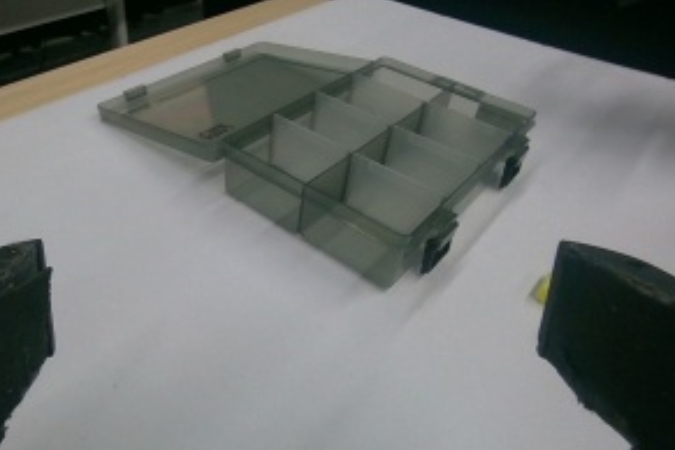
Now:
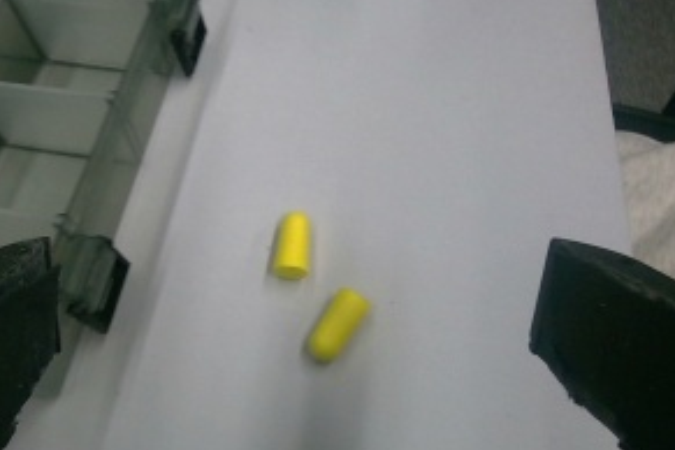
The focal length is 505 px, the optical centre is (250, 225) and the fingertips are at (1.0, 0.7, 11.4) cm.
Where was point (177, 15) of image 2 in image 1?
[514, 152]
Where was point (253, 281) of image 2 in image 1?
[520, 295]
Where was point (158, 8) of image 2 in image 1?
[511, 142]
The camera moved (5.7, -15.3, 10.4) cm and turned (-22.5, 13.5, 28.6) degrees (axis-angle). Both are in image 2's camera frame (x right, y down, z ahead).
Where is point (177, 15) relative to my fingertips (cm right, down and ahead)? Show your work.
Match in image 1: (514, 152)
Lens distortion: small
With the camera's turn undone = (514, 152) rotated by (22.5, -13.5, -28.6) degrees = (291, -160)
Shift in y = -160 - 15 = -175 px
Pixels from centre = -160 - 225 = -385 px
Depth = (focal length × move down - pixels from centre × move ahead) / shift = (505 × (-15.3) - (-385) × 10.4) / (-175) = (-7726.5 - (-4004)) / (-175) = -3722.5 / (-175) = 21.3 cm
Right of the camera = (x - centre x) × depth / focal length = (177 - 250) × 21.3 / 505 = -3.1 cm
Down from the camera = (y - centre y) × depth / focal length = (15 - 225) × 21.3 / 505 = -8.9 cm
Offset = (right, down, depth) - fingertips = (-3.1, -8.9, 21.3) - (1.0, 0.7, 11.4) = (-4.1, -9.6, 9.9) cm
Between the fingers? no
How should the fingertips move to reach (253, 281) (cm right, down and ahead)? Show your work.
Match in image 1: (520, 295)
Lens distortion: small
With the camera's turn undone = (520, 295) rotated by (22.5, -13.5, -28.6) degrees = (350, -5)
Shift in y = -5 - 281 = -286 px
Pixels from centre = -5 - 225 = -230 px
Depth = (focal length × move down - pixels from centre × move ahead) / shift = (505 × (-15.3) - (-230) × 10.4) / (-286) = (-7726.5 - (-2392)) / (-286) = -5334.5 / (-286) = 18.7 cm
Right of the camera = (x - centre x) × depth / focal length = (253 - 250) × 18.7 / 505 = 0.1 cm
Down from the camera = (y - centre y) × depth / focal length = (281 - 225) × 18.7 / 505 = 2.1 cm
Offset = (right, down, depth) - fingertips = (0.1, 2.1, 18.7) - (1.0, 0.7, 11.4) = (-0.9, 1.4, 7.3) cm
Between the fingers? no
